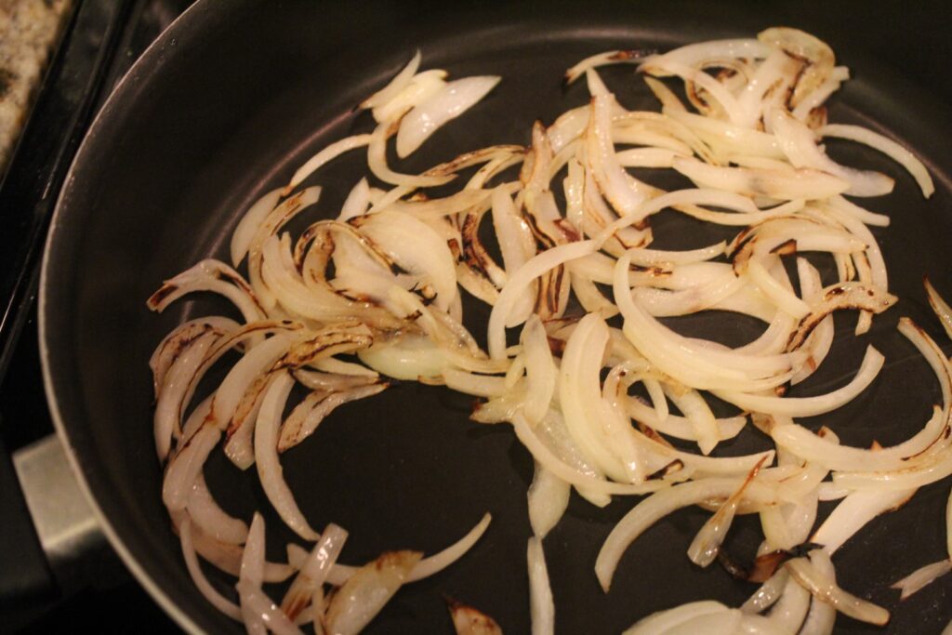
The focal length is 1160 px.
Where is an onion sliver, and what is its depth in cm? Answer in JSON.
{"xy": [664, 509], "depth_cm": 34.3}
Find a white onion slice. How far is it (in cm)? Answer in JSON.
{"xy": [420, 566], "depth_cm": 33.8}
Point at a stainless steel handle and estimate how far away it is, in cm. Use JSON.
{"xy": [61, 514], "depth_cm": 33.3}
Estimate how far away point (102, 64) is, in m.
0.398
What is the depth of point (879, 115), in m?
0.432
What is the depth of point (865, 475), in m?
0.348
